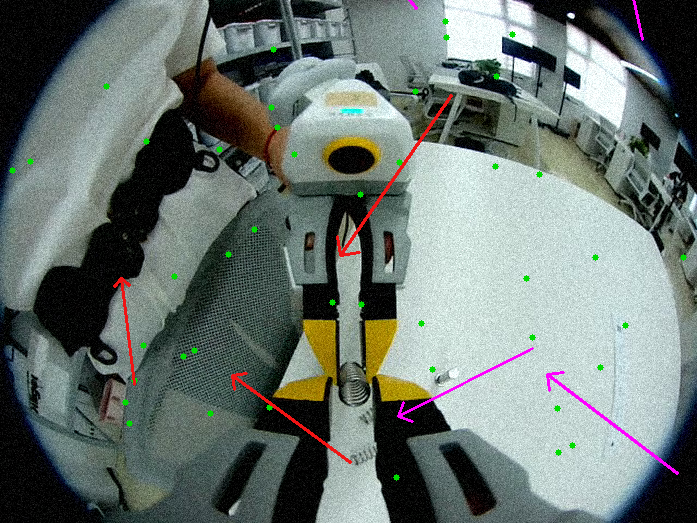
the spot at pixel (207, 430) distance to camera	205 mm
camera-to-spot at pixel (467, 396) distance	235 mm
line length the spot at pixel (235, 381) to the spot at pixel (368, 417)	189 mm
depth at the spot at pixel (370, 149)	99 mm
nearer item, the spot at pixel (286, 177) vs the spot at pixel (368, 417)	the spot at pixel (286, 177)
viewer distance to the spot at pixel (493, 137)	2005 mm
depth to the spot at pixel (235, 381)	268 mm
